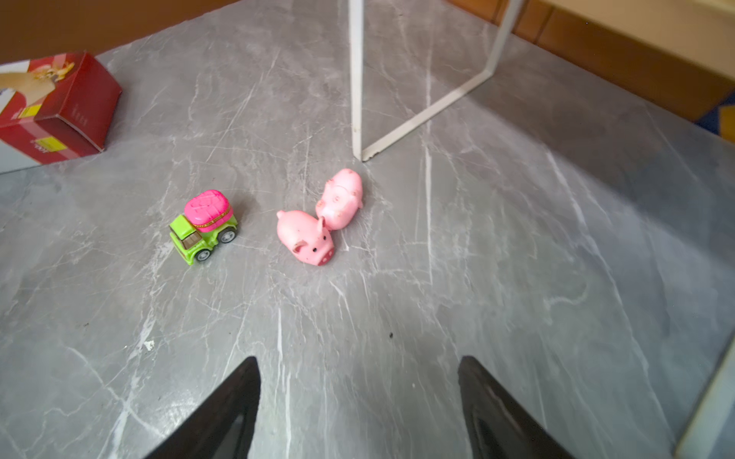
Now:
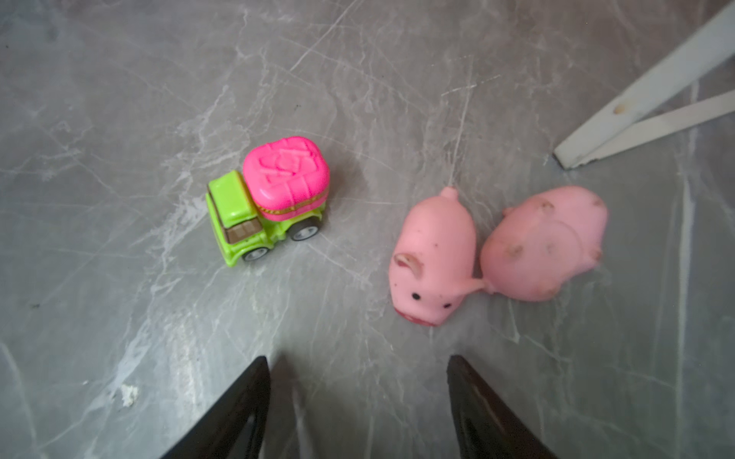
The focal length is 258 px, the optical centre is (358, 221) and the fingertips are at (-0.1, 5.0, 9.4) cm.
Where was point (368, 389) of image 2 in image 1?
[275, 297]
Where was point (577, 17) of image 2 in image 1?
[363, 83]
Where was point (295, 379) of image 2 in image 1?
[236, 306]
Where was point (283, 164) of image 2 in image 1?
[202, 203]
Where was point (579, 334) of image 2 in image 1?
[378, 236]
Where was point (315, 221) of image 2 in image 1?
[231, 229]
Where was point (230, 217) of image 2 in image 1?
[183, 234]
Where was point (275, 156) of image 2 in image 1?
[198, 201]
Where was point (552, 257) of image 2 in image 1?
[338, 202]
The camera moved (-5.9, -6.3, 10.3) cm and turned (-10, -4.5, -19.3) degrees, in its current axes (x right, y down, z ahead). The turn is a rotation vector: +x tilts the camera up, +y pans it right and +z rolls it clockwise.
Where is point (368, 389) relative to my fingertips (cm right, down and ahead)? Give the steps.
In image 1: (275, 297)
Lens distortion: small
With the camera's turn undone = (275, 297) rotated by (10, 4.5, 19.3) degrees = (286, 223)
Disparity in y = 223 − 389 = -166 px
Pixels from centre = 223 − 221 = 2 px
Depth = (focal length × move down − pixels from centre × move ahead) / disparity = (258 × (-6.3) − 2 × 10.3) / (-166) = (-1625.4 − 20.6) / (-166) = -1646 / (-166) = 9.9 cm
Right of the camera ≈ 0.4 cm
Down from the camera ≈ 6.1 cm
From the fingertips = (right, down, depth) − fingertips = (0.4, 6.1, 9.9) − (-0.1, 5.0, 9.4) = (0.5, 1.1, 0.5) cm
Between the fingers? maybe
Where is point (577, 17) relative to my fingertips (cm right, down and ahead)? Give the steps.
In image 1: (363, 83)
Lens distortion: small
With the camera's turn undone = (363, 83) rotated by (10, 4.5, 19.3) degrees = (444, 32)
Disparity in x = 444 − 577 = -133 px
Pixels from centre = 444 − 358 = 86 px
Depth = (focal length × move right − pixels from centre × move ahead) / disparity = (258 × (-5.9) − 86 × 10.3) / (-133) = (-1522.2 − 885.8) / (-133) = -2408 / (-133) = 18.1 cm
Right of the camera ≈ 15.5 cm
Down from the camera ≈ -13.4 cm
From the fingertips = (right, down, depth) − fingertips = (15.5, -13.4, 18.1) − (-0.1, 5.0, 9.4) = (15.6, -18.4, 8.7) cm
Between the fingers? no
